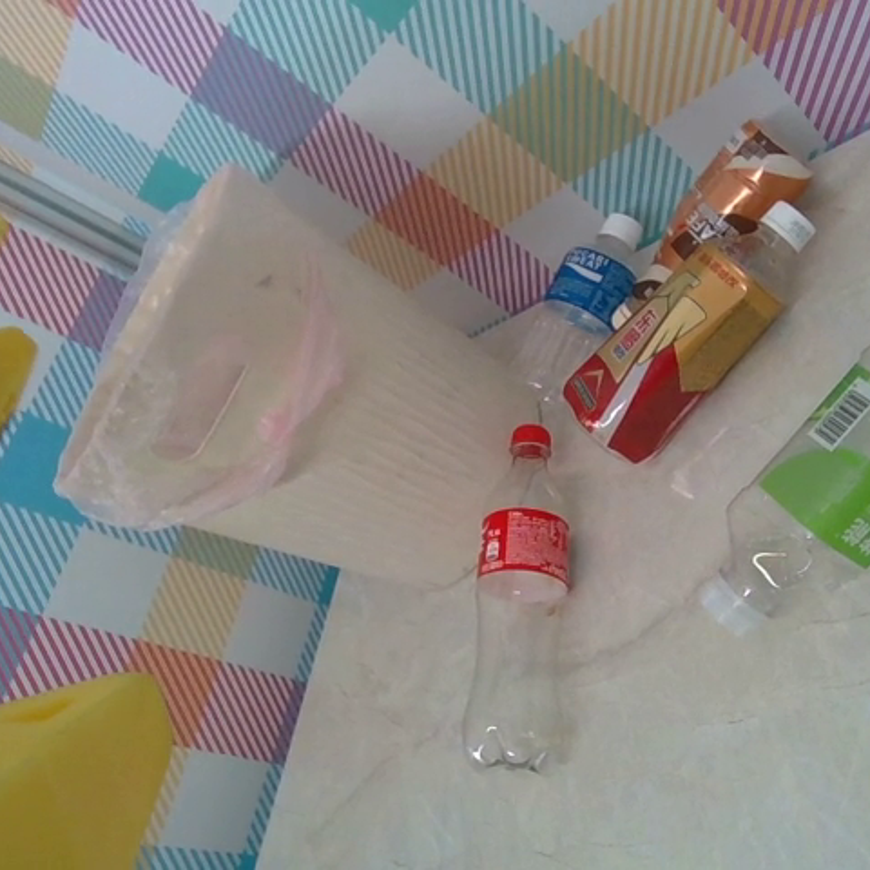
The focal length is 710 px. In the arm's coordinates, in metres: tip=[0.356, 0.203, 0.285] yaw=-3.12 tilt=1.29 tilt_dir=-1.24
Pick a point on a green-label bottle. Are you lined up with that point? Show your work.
Green-label bottle: at (843, 481)
Going straight down, the gripper lands: right of the image
Error right in the image ≈ -0.017 m
Error up in the image ≈ 0.152 m
Image right, in the arm's axes = (cos(yaw), sin(yaw)) = (cos(-3.12), sin(-3.12)) = (-1.000, -0.022)
Image up, in the arm's axes = (-sin(yaw), cos(yaw)) = (0.022, -1.000)
Move = error right × image right + error up × image up = -0.017 × (-1.000, -0.022) + 0.152 × (0.022, -1.000) = (0.020, -0.152) m
Target = tip + move = (0.356, 0.203) + (0.020, -0.152) = (0.376, 0.051) m
Length of the move = √(0.020² + (-0.152)²) = 0.153 m
Lined up (within 0.02 m)? 0.153 ≥ 0.02, so no
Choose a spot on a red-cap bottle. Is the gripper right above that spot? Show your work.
Red-cap bottle: at (521, 617)
Going straight down, the gripper lands: right of the image
Error right in the image ≈ -0.254 m
Error up in the image ≈ 0.185 m
Image right, in the arm's axes = (cos(yaw), sin(yaw)) = (cos(-3.12), sin(-3.12)) = (-1.000, -0.022)
Image up, in the arm's axes = (-sin(yaw), cos(yaw)) = (0.022, -1.000)
Move = error right × image right + error up × image up = -0.254 × (-1.000, -0.022) + 0.185 × (0.022, -1.000) = (0.258, -0.179) m
Target = tip + move = (0.356, 0.203) + (0.258, -0.179) = (0.614, 0.024) m
Length of the move = √(0.258² + (-0.179)²) = 0.314 m
Lined up (within 0.02 m)? 0.314 ≥ 0.02, so no
